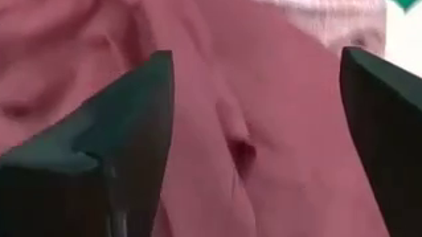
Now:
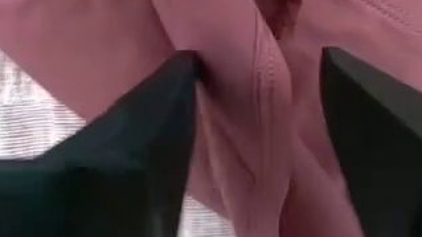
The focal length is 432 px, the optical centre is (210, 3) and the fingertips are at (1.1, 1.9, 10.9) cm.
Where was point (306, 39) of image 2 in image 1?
[259, 185]
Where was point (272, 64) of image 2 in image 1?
[242, 205]
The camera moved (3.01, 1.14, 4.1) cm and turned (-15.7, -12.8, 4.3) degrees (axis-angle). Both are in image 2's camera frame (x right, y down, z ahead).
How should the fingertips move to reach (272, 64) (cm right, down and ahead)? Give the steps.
In image 1: (242, 205)
Lens distortion: small
Corrected for the turn = (242, 205) rotated by (15.7, 12.8, -4.3) degrees = (346, 73)
Parallax in x = 346 - 272 = 74 px
Pixels from centre = 346 - 210 = 136 px
Depth = (focal length × move right - pixels from centre × move ahead) / parallax = (432 × 3.01 - 136 × 4.1) / 74 = (1300.32 - 557.6) / 74 = 742.72 / 74 = 10.0 cm
Right of the camera = (x - centre x) × depth / focal length = (272 - 210) × 10.0 / 432 = 1.4 cm
Down from the camera = (y - centre y) × depth / focal length = (64 - 3) × 10.0 / 432 = 1.4 cm
From the fingertips = (right, down, depth) - fingertips = (1.4, 1.4, 10.0) - (1.1, 1.9, 10.9) = (0.3, -0.5, -0.9) cm
Would the fingertips close on that exact spot? yes
